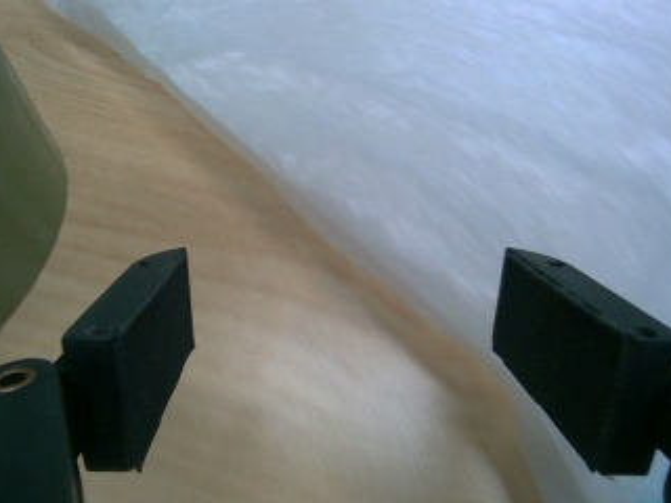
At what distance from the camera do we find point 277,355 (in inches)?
5.32

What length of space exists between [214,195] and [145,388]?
0.351 feet

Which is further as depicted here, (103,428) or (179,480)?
(179,480)

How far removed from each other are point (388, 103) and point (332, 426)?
132 mm

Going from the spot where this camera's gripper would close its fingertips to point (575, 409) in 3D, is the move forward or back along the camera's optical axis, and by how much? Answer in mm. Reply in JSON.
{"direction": "back", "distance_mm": 35}

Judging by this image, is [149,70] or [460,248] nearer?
[460,248]

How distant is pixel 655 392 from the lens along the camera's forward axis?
0.225 feet

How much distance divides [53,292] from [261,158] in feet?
0.292

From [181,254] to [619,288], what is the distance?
12.7 centimetres

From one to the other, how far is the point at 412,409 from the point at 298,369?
0.033m

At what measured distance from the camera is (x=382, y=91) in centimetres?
19.8

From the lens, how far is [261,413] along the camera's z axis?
12.6cm

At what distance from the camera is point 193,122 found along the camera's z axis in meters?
0.192

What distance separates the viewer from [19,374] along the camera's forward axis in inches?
2.40

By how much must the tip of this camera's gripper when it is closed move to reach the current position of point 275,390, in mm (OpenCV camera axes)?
(-18, 34, 17)

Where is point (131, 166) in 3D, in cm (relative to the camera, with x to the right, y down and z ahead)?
(-8.3, -3.4, 17.9)

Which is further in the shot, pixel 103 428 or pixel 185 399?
pixel 185 399

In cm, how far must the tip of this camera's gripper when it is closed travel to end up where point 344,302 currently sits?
3.3

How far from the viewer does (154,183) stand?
174 millimetres

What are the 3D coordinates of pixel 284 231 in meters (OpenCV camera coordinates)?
(-0.018, -0.007, 0.159)

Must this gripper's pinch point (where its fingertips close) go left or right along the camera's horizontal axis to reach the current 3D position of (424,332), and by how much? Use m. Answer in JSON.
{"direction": "right", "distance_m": 0.026}

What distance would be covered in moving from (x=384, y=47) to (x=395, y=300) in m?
0.132

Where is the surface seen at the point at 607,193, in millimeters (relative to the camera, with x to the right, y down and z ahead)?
(93, -20, 164)

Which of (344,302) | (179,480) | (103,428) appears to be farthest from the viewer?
(344,302)

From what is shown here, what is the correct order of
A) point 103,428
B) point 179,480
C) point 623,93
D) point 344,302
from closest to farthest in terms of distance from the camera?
point 103,428 → point 179,480 → point 344,302 → point 623,93

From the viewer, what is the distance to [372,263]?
0.152m

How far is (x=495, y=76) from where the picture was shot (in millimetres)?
200
